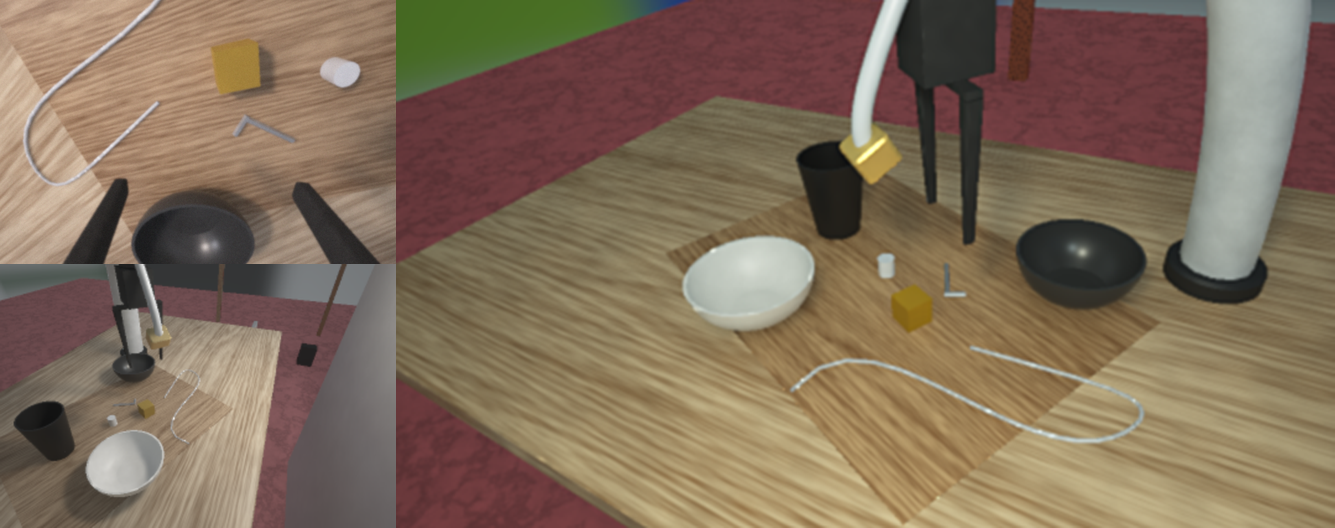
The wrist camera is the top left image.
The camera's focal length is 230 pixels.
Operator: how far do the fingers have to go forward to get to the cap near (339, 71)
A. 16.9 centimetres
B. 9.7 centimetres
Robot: B.
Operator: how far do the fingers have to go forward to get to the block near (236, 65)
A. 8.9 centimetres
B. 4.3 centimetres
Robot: A.
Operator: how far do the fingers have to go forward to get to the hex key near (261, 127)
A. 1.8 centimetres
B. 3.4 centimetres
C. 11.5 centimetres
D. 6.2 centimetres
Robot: C.
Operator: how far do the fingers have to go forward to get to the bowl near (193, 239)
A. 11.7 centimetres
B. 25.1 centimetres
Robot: A.
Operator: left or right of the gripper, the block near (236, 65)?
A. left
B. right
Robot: B.
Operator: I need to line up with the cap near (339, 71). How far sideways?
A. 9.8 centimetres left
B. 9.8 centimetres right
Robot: B.
